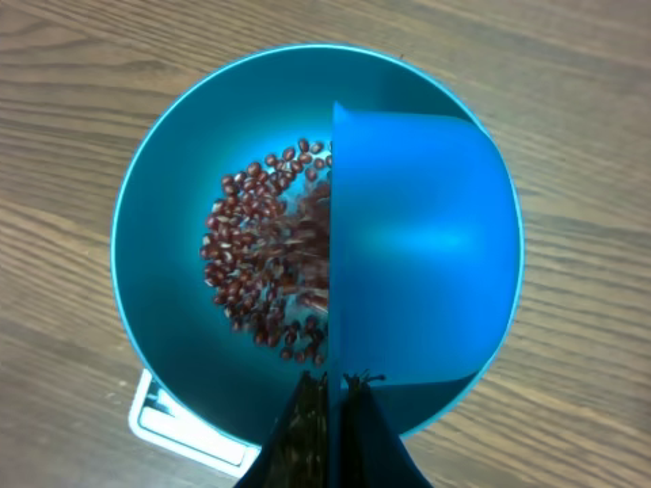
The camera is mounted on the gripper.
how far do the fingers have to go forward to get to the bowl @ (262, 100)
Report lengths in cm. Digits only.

14.2

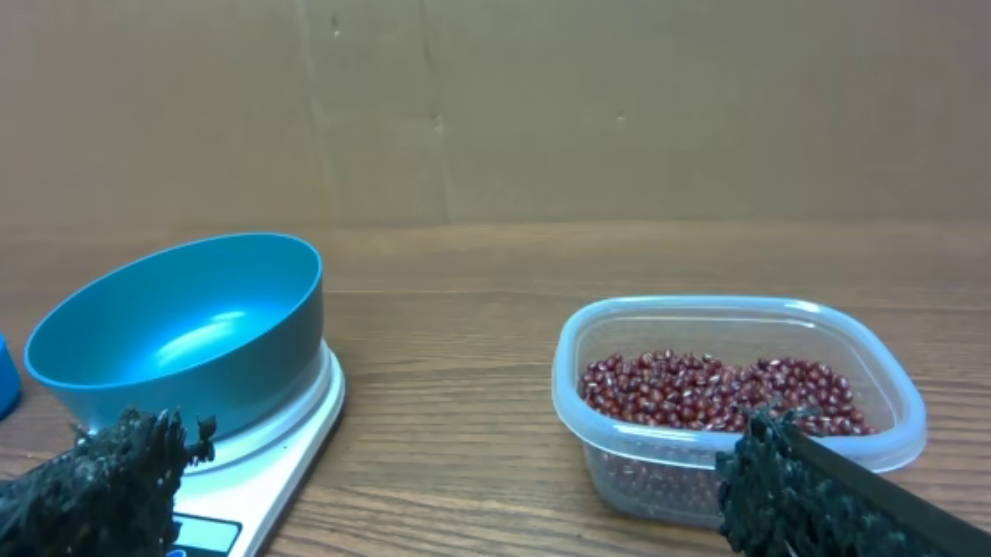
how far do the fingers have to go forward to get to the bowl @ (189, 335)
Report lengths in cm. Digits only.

26.9

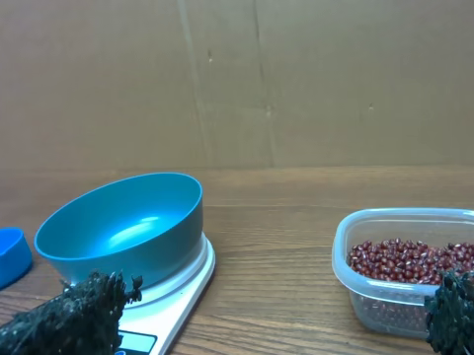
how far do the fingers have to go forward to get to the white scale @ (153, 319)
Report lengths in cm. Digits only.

14.7

